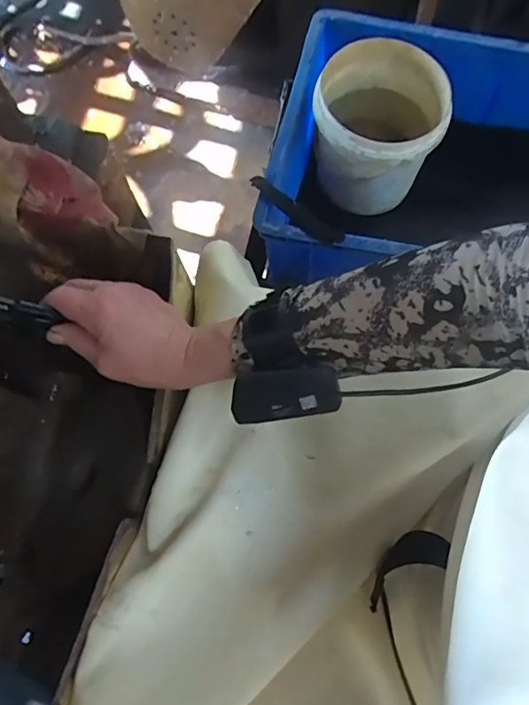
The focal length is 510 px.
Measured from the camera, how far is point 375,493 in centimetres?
42.6

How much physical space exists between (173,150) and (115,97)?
0.25 metres

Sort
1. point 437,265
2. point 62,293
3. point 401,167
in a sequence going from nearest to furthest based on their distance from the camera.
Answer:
point 437,265, point 62,293, point 401,167

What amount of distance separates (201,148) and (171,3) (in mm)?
376

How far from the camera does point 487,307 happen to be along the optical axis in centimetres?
28.1

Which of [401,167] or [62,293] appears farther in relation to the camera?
[401,167]

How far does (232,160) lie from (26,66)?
2.423ft

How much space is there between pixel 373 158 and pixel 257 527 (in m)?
0.43

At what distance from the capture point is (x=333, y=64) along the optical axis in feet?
2.06

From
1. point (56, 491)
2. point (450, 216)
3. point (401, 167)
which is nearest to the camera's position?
point (56, 491)

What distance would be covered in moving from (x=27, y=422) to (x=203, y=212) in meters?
1.07

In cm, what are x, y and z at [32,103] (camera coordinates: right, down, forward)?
(-71.3, -76.9, 163.6)

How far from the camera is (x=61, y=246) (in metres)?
0.52

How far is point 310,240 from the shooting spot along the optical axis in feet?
1.85

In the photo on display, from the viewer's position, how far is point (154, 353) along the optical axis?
0.38 m

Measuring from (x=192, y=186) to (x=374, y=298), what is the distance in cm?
132.9

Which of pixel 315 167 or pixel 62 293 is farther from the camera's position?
pixel 315 167

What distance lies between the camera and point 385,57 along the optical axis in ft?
2.04

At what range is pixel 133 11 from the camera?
1.31 metres

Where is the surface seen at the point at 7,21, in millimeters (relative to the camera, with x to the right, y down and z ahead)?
(-828, -1071, 1728)

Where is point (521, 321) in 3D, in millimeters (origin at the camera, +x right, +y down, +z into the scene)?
(140, -16, 268)

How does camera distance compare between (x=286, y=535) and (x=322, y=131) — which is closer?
(x=286, y=535)

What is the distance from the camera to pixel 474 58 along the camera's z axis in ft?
2.19
